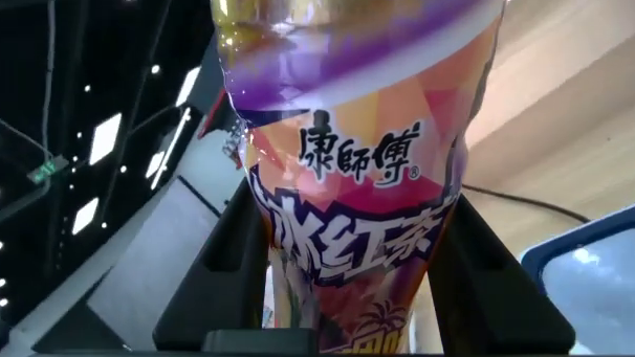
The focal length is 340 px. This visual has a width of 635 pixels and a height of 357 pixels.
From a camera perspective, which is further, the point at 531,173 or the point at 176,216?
the point at 176,216

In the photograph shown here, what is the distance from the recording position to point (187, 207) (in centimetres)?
73.5

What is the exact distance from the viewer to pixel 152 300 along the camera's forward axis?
2.922ft

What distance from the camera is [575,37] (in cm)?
43.0

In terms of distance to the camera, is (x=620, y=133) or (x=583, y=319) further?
(x=620, y=133)

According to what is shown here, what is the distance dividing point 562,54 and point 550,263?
35.0cm

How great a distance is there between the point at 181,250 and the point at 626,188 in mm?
792

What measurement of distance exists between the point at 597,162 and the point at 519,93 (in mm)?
190

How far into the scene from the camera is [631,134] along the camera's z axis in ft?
1.065

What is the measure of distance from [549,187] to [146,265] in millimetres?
843

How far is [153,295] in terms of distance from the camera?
87.9cm

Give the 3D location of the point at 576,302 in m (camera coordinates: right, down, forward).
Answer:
(0.151, 0.072, 0.198)

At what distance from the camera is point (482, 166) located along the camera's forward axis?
0.502 m

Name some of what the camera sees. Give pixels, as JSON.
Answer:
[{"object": "orange-and-purple plastic drink bottle", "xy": [350, 192]}]

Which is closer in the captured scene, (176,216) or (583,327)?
(583,327)

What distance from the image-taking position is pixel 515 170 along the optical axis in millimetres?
436

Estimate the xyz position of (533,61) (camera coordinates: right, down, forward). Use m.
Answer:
(0.290, -0.158, 0.461)

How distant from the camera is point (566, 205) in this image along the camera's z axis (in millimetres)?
335
